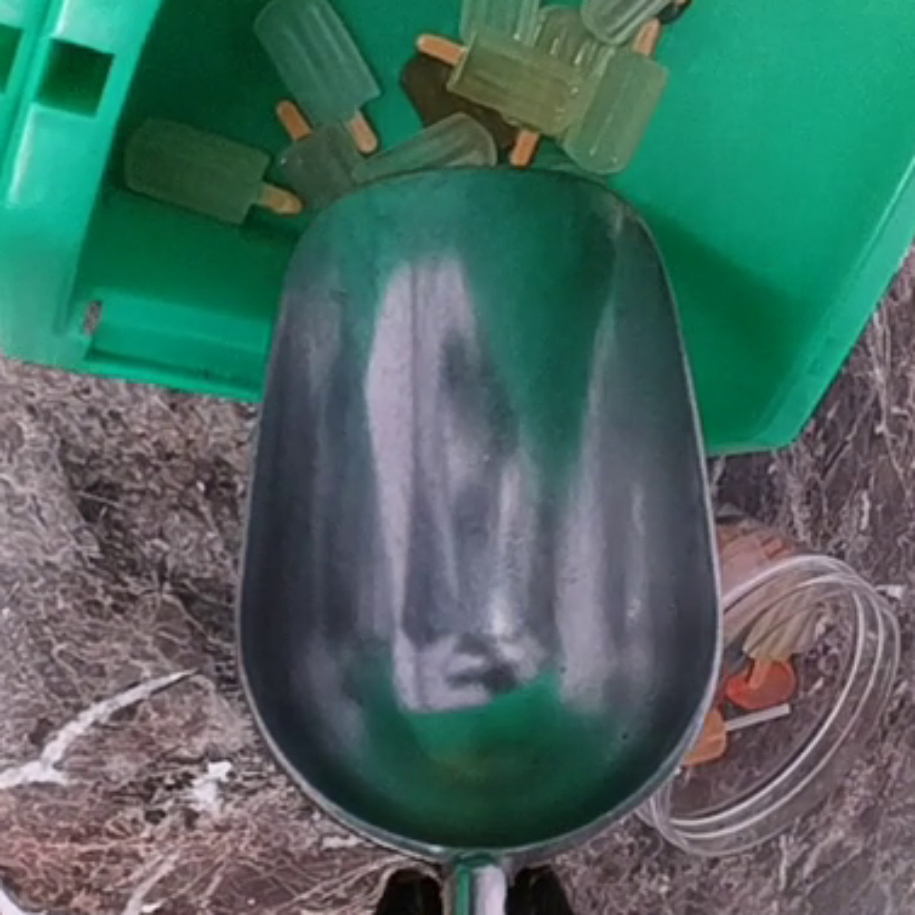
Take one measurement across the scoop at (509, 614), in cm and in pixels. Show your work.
Real span: about 5.8 cm
Endpoints: (241, 614), (717, 614)
Span in pixels = 717 - 241 = 476 px
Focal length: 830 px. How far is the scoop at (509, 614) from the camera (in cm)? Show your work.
Distance from the camera = focal length * real span / span in pixels = 830 * 5.8 / 476 = 10.1 cm
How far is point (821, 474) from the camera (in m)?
0.256
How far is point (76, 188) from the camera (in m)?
0.076
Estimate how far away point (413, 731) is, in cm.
9.5
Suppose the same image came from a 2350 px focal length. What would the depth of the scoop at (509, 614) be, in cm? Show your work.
Distance from the camera = focal length * real span / span in pixels = 2350 * 5.8 / 476 = 28.6 cm
